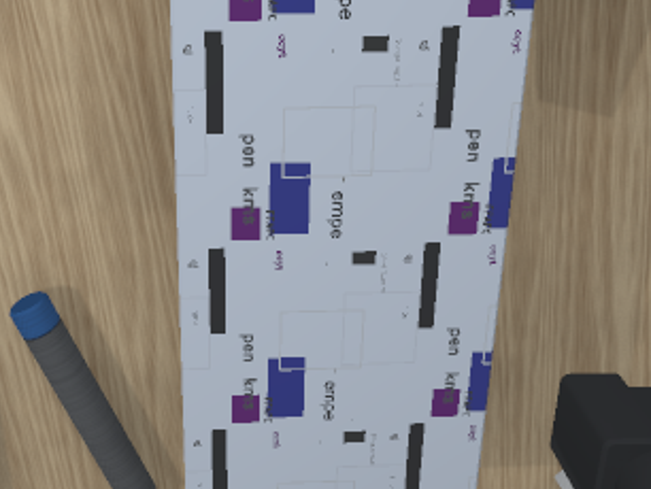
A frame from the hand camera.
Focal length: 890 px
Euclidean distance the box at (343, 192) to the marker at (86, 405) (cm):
12.6
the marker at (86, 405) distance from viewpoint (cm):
29.4
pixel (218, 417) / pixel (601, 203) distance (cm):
14.6
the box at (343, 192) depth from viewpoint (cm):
23.1
